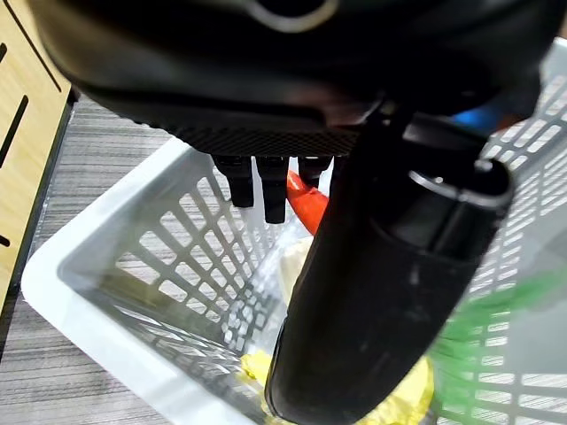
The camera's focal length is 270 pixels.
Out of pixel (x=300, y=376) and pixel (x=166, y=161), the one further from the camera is pixel (x=166, y=161).
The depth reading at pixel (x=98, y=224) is 5.2 in.
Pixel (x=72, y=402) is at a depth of 20.1 in.
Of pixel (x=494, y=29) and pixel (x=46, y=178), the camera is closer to pixel (x=494, y=29).
